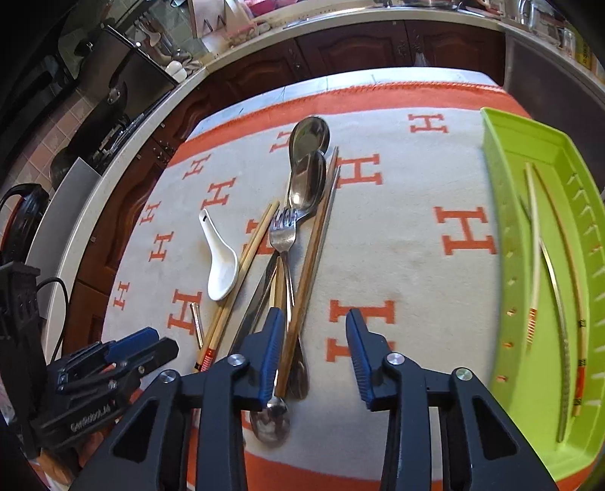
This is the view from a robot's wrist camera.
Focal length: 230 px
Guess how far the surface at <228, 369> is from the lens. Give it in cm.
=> 6.9 cm
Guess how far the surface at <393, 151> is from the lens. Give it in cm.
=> 21.0 cm
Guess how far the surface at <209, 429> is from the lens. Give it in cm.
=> 4.4 cm
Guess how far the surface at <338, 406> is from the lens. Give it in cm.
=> 13.1 cm
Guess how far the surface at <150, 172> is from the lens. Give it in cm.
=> 46.9 cm
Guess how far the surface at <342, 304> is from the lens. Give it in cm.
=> 16.2 cm
